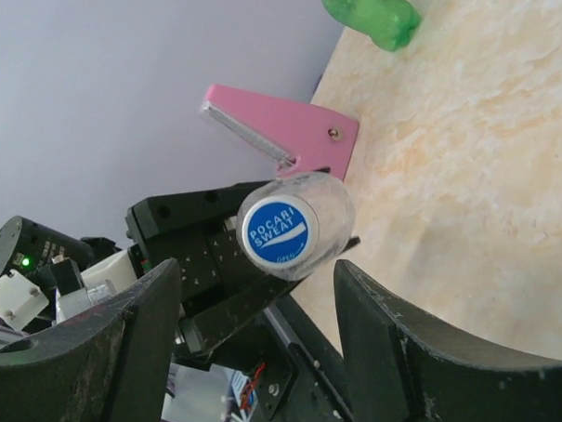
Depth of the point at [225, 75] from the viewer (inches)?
That's 29.6 inches.

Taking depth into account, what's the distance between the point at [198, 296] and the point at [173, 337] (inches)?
Around 4.5 inches.

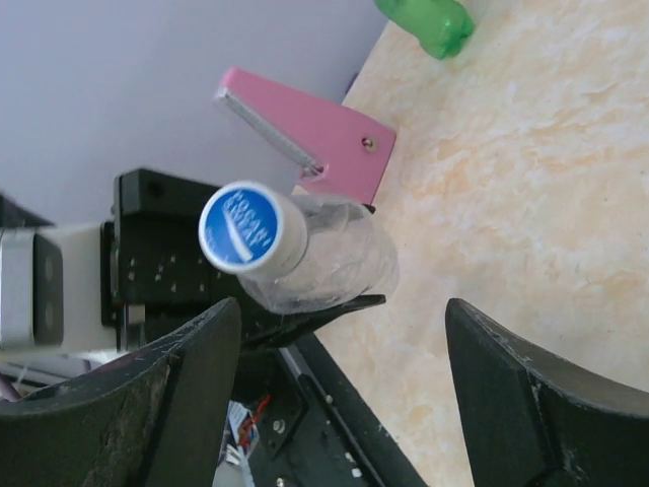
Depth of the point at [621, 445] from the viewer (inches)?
That's 2.0 inches.

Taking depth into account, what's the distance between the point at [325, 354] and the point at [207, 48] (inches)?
Around 19.9 inches.

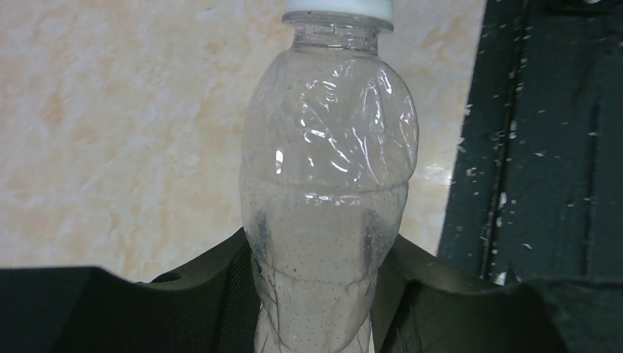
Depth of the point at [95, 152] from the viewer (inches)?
That's 13.7 inches.

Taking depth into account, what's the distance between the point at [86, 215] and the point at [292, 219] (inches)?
Around 13.5 inches.

